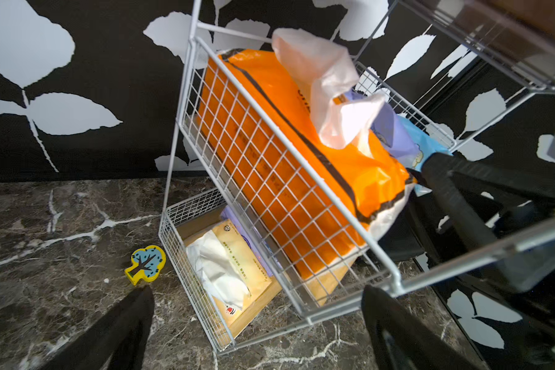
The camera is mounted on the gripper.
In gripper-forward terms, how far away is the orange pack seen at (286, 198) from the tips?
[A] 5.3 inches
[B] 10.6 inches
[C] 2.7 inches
C
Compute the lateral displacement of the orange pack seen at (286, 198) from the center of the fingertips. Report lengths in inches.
right by 0.7 inches
